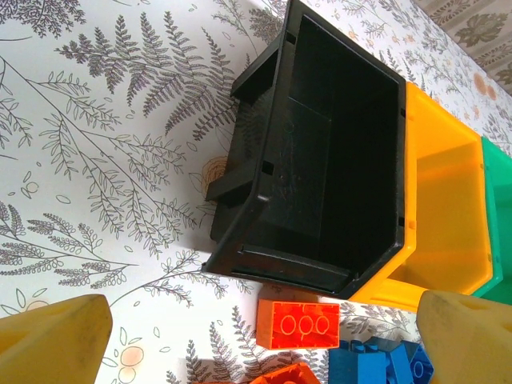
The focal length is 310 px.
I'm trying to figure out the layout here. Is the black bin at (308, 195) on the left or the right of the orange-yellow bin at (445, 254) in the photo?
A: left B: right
A: left
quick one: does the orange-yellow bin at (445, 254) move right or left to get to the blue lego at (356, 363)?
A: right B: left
B: left
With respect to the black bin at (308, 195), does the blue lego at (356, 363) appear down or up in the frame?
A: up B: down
B: down
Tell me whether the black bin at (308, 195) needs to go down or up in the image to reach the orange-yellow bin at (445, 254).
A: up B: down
B: down
